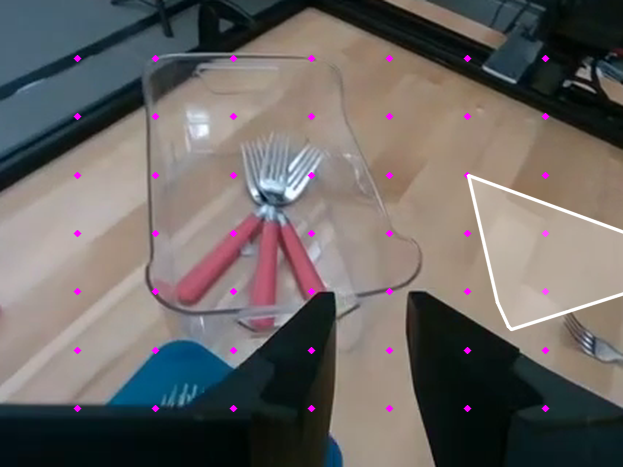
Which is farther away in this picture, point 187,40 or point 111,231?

point 187,40

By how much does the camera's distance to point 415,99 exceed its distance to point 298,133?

around 8.2 centimetres

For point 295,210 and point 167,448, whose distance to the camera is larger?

point 295,210

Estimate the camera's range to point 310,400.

around 6.2 centimetres

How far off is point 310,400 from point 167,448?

around 2.9 centimetres

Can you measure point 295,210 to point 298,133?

around 11.2 centimetres

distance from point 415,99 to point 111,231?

around 39.9 centimetres

